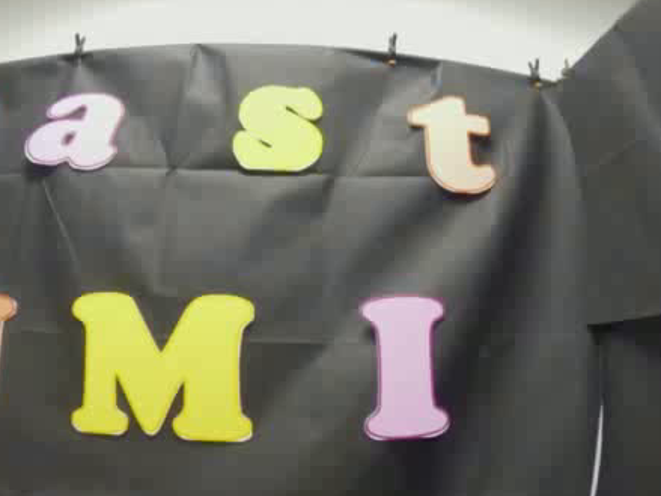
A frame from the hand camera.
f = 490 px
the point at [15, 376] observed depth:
759 mm
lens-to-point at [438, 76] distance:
1151 mm
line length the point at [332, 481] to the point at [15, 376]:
646 mm
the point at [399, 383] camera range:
834 mm
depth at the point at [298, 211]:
983 mm
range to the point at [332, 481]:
757 mm
